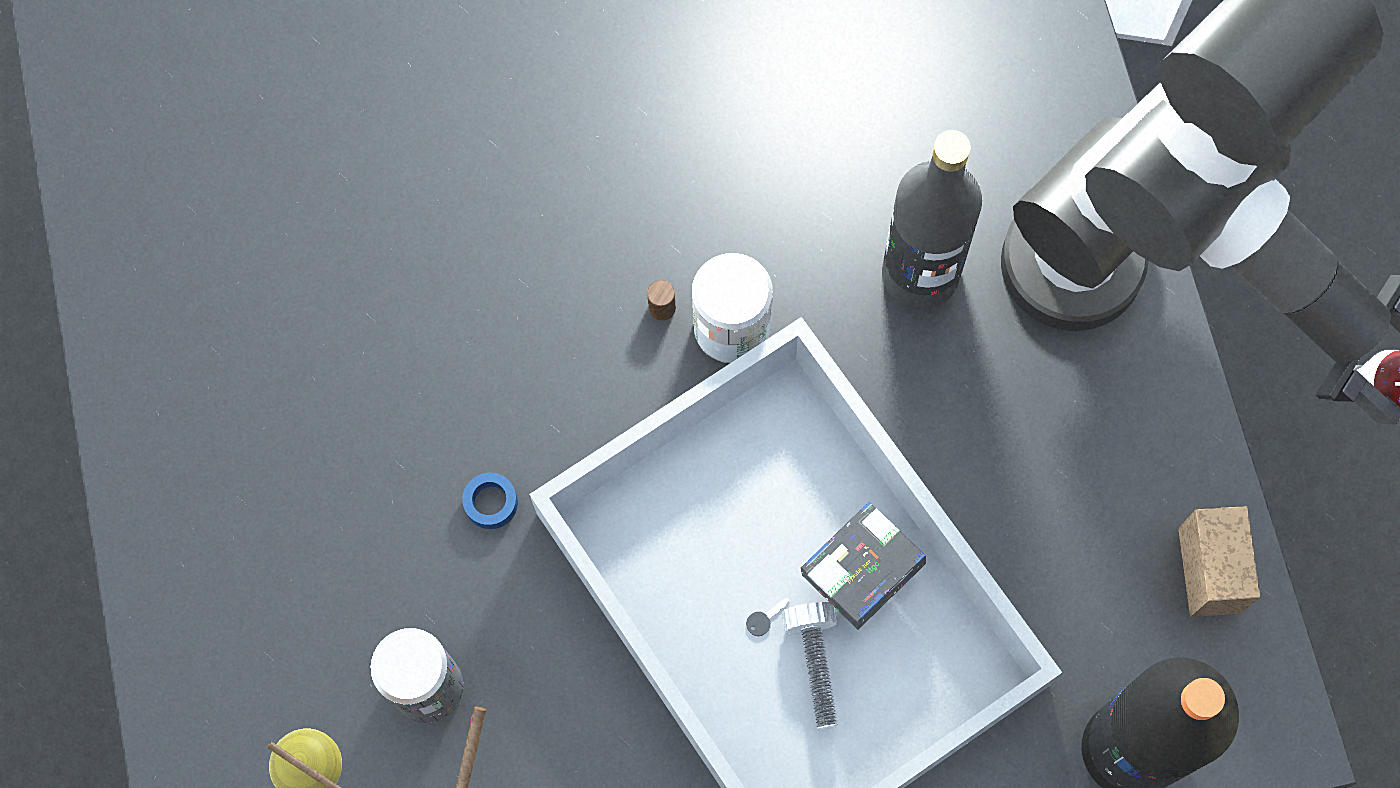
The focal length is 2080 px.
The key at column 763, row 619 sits 6 feet from the camera.
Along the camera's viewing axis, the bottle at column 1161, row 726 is 5 feet out.
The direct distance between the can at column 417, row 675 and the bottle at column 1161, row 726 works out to 2 feet.
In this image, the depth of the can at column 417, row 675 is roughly 6 feet.
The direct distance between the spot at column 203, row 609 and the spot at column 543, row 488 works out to 1 foot.
